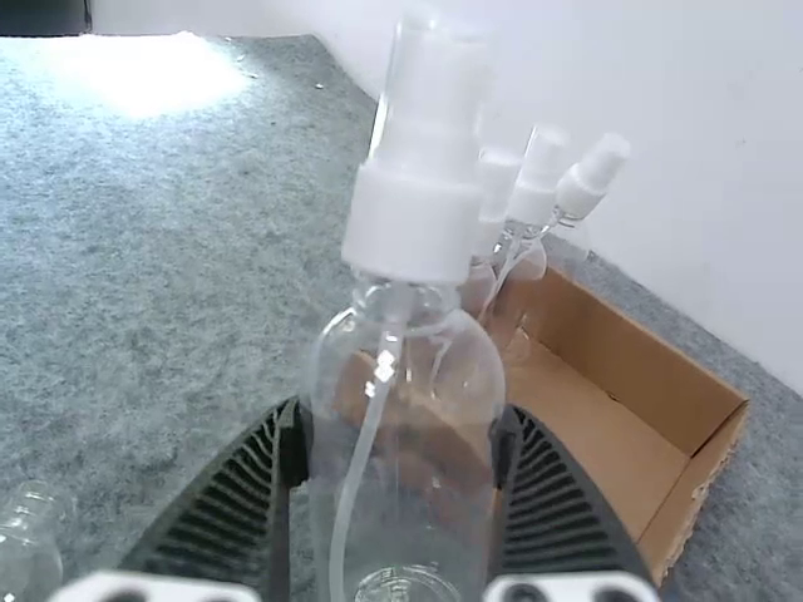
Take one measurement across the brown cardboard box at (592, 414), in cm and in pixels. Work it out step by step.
True size ≈ 14.0 cm
Edges: (504, 353), (706, 492)
Apparent size = sqrt((706 - 504)^2 + (492 - 353)^2) = 245 px
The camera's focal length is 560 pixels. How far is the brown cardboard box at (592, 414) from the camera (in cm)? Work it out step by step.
Distance from the camera = focal length * true size / apparent size = 560 * 14.0 / 245 = 32.0 cm
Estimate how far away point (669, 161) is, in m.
0.451
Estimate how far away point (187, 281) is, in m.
0.346
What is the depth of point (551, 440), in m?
0.110
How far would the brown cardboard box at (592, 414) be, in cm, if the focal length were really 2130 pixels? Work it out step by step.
Distance from the camera = focal length * true size / apparent size = 2130 * 14.0 / 245 = 121.7 cm
